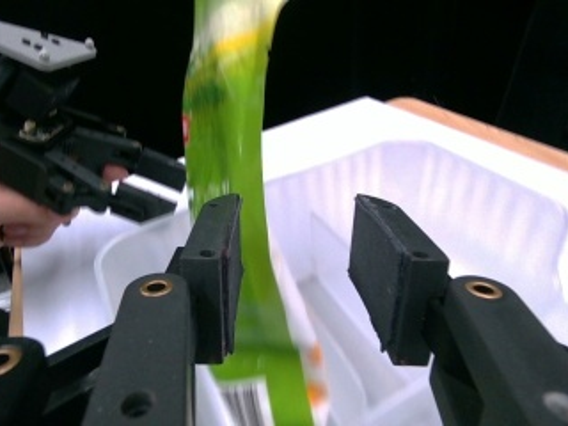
From where the picture was taken, pixel (158, 54) is about 0.881 meters away.
The image puts pixel (489, 116) at a depth of 1.326 meters.
Between pixel (490, 240) and pixel (93, 155), the distance is 0.283 meters.
